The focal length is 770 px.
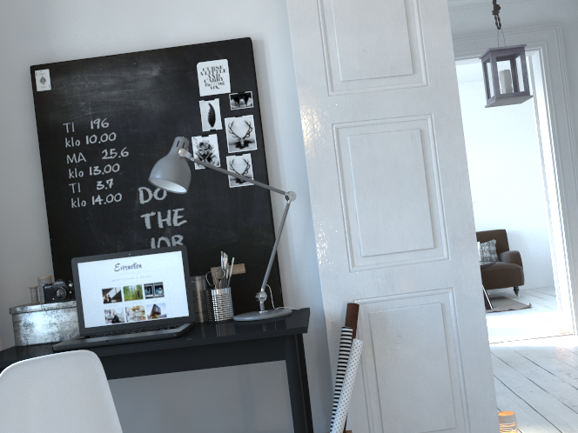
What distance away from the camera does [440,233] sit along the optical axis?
317cm

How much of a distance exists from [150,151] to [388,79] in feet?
3.40

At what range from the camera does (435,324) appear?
3.14 m

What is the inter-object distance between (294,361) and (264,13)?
1.56 m

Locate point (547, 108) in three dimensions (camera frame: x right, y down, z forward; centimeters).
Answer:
(208, -87, 623)

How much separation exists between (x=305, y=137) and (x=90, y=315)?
1.09 meters

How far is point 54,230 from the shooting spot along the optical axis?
3.27 m

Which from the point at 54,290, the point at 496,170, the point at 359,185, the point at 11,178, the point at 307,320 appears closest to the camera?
the point at 307,320

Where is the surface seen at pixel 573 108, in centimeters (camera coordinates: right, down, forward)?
(229, -87, 624)

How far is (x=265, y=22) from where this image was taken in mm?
3308

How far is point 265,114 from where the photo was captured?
3.30 metres

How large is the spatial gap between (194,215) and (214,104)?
472 millimetres

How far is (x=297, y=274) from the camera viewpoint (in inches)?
129

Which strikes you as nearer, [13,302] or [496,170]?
[13,302]

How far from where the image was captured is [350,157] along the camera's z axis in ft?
10.3

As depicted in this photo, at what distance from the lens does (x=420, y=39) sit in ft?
10.4

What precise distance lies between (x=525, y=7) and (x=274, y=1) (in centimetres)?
365

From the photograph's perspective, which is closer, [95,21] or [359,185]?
[359,185]

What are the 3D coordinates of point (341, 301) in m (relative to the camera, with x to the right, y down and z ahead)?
(0.21, 0.34, 3.10)

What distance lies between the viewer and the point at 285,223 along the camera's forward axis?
3285mm

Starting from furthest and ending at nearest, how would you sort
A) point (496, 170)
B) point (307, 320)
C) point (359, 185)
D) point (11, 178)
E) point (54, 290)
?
1. point (496, 170)
2. point (11, 178)
3. point (359, 185)
4. point (54, 290)
5. point (307, 320)

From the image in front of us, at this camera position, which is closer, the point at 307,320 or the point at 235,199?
the point at 307,320

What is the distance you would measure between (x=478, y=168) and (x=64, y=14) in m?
7.69
